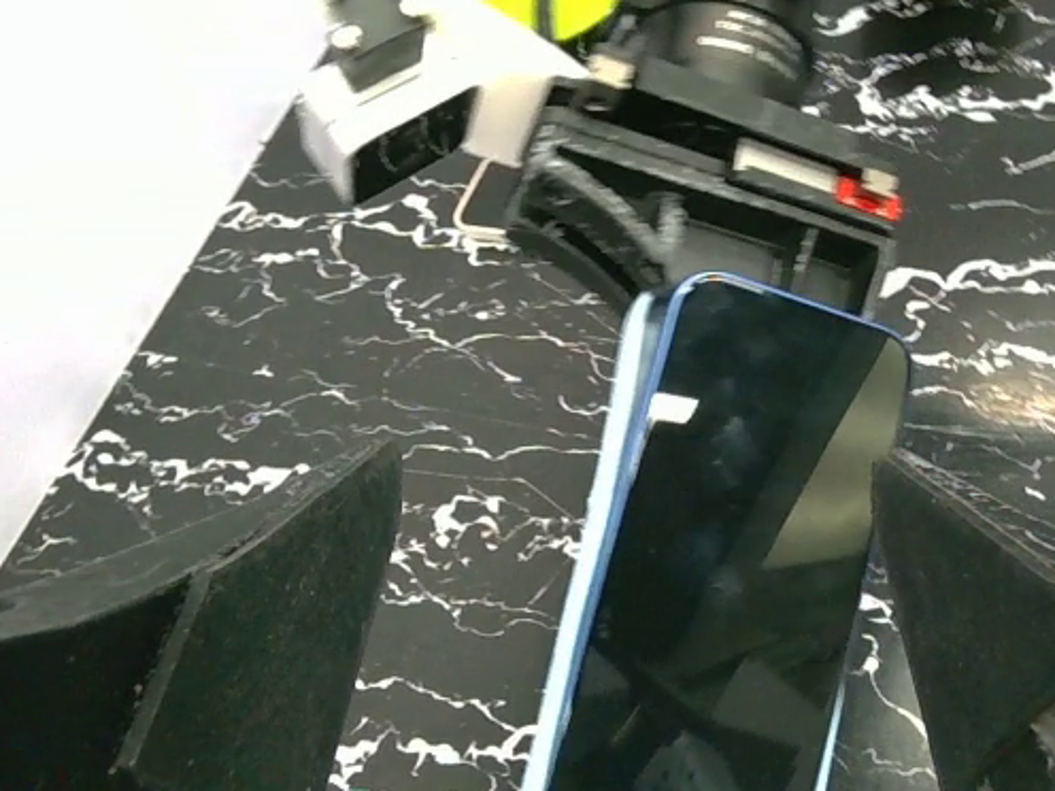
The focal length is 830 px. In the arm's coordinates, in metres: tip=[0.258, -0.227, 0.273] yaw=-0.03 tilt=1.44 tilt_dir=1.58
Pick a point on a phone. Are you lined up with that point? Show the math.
Phone: at (694, 681)
Where the gripper would land if lowered straight down: (714, 581)
Gap right in the picture ≈ -0.008 m
Gap up in the picture ≈ -0.021 m
Picture right, in the arm's axes = (cos(yaw), sin(yaw)) = (cos(-0.03), sin(-0.03)) = (1.000, -0.030)
Picture up, in the arm's axes = (-sin(yaw), cos(yaw)) = (0.030, 1.000)
Move = gap right · picture right + gap up · picture up = -0.008 · (1.000, -0.030) + (-0.021) · (0.030, 1.000) = (-0.009, -0.021) m
Goal = tip + move = (0.258, -0.227) + (-0.009, -0.021) = (0.249, -0.248) m
Distance to move = √((-0.009)² + (-0.021)²) = 0.023 m
Lined up (within 0.02 m)? 0.023 ≥ 0.02, so no
